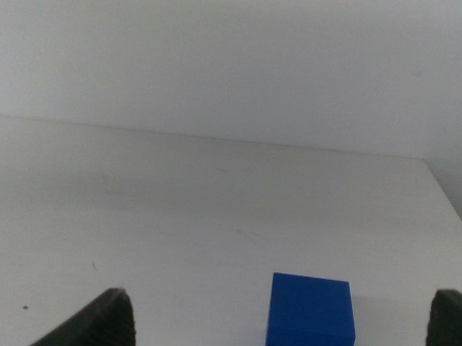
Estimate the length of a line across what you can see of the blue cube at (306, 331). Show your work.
True size ≈ 4.7 cm
Opposite edges: (268, 328), (354, 337)
Size in the image = √((354 - 268)² + (337 - 328)²) = 86 px
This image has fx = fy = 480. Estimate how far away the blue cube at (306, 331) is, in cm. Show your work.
Depth = focal length · true size / size in the image = 480 · 4.7 / 86 = 26.2 cm
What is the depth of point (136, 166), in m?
0.56
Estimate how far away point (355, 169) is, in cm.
60.3
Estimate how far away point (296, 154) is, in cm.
63.2
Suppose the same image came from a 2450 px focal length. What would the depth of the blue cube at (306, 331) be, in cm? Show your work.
Depth = focal length · true size / size in the image = 2450 · 4.7 / 86 = 133.9 cm
